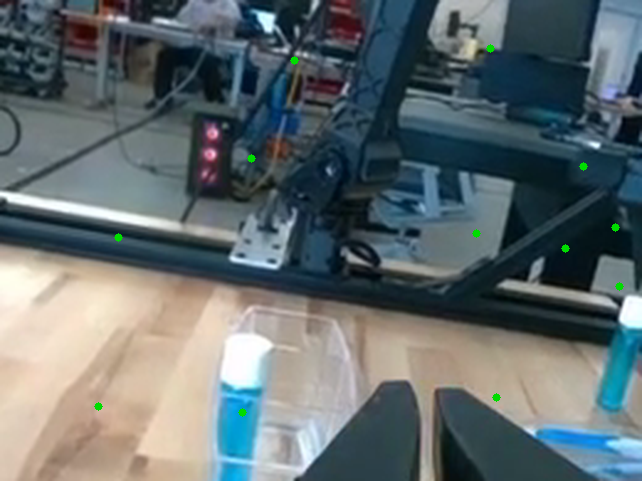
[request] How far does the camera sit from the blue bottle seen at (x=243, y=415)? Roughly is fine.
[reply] About 0.39 meters.
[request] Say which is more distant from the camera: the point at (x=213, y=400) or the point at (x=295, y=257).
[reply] The point at (x=295, y=257).
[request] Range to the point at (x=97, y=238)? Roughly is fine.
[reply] About 0.75 meters.
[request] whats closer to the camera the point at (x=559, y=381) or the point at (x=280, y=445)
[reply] The point at (x=280, y=445).
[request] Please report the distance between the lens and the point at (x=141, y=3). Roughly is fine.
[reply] About 4.39 meters.
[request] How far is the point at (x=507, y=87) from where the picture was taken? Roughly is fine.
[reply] About 1.31 meters.
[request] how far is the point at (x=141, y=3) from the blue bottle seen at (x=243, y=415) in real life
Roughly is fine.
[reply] About 4.32 meters.
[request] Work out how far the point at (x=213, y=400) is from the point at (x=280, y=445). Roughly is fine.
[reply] About 0.07 meters.
